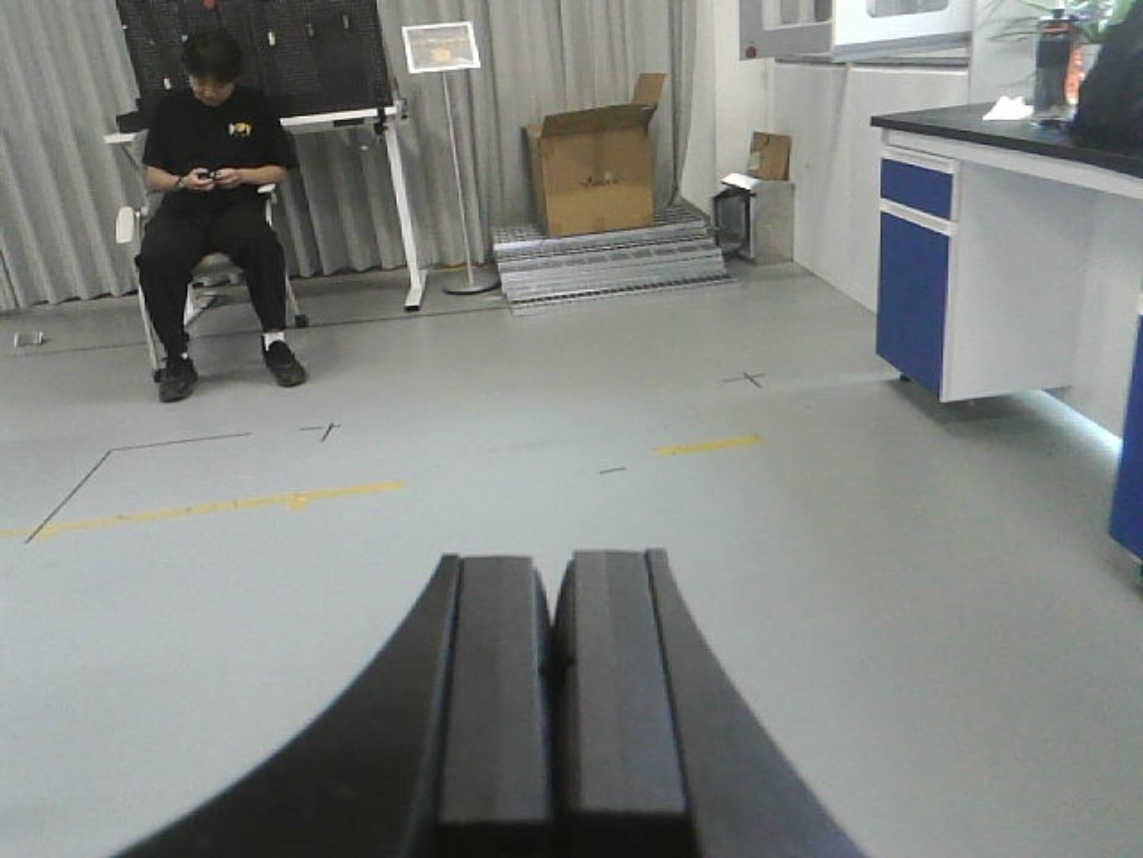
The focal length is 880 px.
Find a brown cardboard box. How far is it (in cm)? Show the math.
Position in the image: (593, 156)
Edge pixels: (531, 163), (652, 149)
Apparent size = sqrt((652 - 531)**2 + (163 - 149)**2) = 122 px
Real size ~ 54.1 cm
Distance from the camera = focal length * real size / apparent size = 880 * 54.1 / 122 = 390.2 cm
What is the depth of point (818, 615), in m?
1.633
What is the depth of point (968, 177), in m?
2.026
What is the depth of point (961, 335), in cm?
214.4
